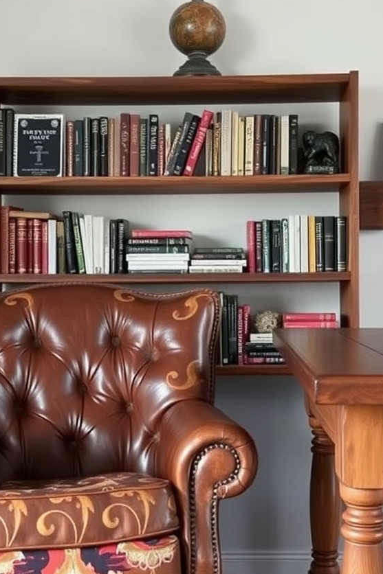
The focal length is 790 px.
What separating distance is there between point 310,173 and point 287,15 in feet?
1.96

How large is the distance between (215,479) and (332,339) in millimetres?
509

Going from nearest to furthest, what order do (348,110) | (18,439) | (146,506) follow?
(146,506) < (18,439) < (348,110)

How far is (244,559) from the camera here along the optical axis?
8.64 feet

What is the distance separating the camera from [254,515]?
2.66 metres

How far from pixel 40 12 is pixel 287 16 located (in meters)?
0.83

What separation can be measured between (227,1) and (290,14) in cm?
22

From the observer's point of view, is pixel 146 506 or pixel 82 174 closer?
pixel 146 506

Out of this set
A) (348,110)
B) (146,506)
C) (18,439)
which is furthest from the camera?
(348,110)

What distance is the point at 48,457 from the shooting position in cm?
204

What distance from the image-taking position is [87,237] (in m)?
2.52

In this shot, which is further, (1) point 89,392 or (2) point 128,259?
(2) point 128,259

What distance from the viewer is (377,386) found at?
1203 millimetres

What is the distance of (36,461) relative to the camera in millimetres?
2030

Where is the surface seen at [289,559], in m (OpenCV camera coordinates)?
(0.33, 0.91, 2.63)

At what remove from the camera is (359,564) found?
4.65 ft

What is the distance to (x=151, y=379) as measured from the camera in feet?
6.73

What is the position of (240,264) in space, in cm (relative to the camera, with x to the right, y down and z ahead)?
(15, -7, 249)

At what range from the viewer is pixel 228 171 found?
2483mm

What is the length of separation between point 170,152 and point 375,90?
2.42 ft

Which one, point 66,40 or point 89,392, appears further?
point 66,40

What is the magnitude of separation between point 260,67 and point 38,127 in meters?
0.77

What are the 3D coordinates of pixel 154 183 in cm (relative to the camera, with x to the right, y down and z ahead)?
(-11, -32, 243)
